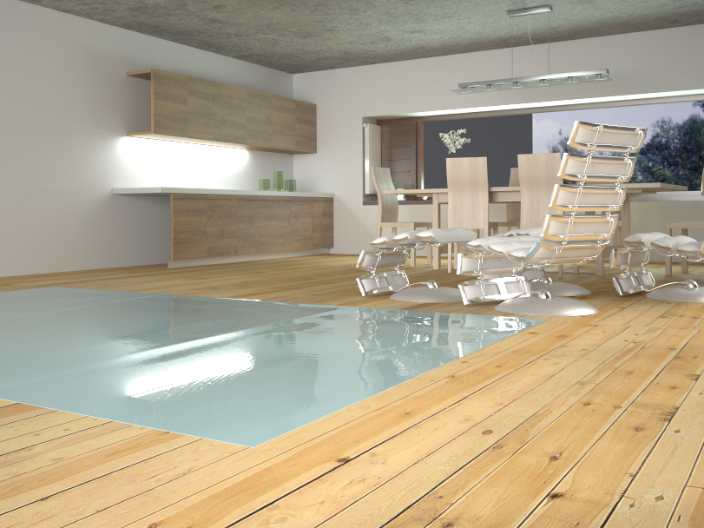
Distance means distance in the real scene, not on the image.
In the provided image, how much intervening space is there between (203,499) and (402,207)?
839 centimetres

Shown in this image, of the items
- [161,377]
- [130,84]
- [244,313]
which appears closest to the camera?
[161,377]

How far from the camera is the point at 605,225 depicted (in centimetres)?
410

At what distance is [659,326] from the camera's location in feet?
12.0

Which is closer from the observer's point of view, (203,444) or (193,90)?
(203,444)

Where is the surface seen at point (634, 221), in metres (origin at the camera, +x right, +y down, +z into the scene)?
(3.02, -0.46, 8.37)

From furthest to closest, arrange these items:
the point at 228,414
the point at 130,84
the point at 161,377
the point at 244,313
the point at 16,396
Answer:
1. the point at 130,84
2. the point at 244,313
3. the point at 161,377
4. the point at 16,396
5. the point at 228,414

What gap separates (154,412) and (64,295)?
3262mm

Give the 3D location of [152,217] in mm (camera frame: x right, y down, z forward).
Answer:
(-2142, -497, 8162)

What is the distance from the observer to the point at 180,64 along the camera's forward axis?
8454 millimetres

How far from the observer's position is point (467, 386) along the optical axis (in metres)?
2.38

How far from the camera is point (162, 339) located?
3.25 meters

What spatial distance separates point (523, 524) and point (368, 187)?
8.72m

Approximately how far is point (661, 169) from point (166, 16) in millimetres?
5552

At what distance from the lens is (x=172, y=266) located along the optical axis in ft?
25.1

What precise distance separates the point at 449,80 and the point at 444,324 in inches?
243

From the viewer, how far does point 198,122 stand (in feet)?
26.8

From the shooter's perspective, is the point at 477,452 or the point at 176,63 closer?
the point at 477,452

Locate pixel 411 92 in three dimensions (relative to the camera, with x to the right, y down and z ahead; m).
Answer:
(0.75, -2.14, 9.54)

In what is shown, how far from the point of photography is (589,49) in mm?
8467

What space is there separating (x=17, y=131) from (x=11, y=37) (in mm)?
823

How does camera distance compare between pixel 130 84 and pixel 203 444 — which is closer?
pixel 203 444

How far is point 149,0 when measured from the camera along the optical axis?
6683 mm
